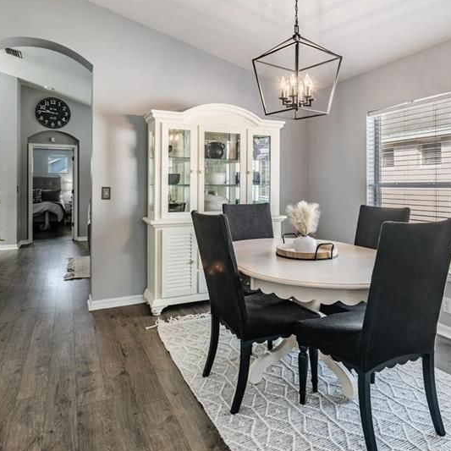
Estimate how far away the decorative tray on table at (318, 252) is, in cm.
230.8
